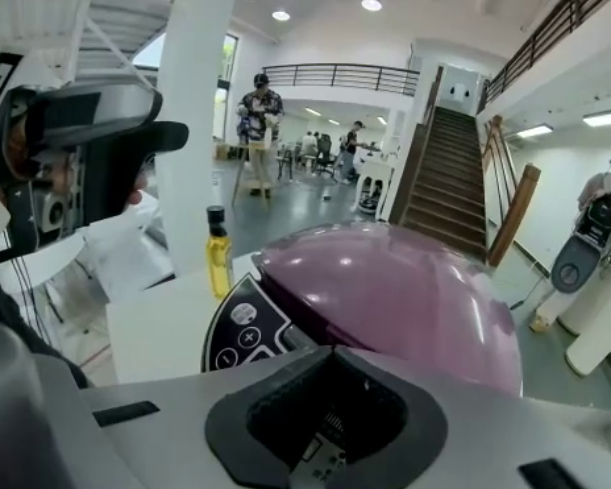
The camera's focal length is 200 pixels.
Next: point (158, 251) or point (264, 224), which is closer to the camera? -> point (158, 251)
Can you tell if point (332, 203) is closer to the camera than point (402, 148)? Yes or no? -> no
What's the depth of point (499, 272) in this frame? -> approx. 1.68 m
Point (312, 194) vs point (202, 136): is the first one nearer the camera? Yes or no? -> no
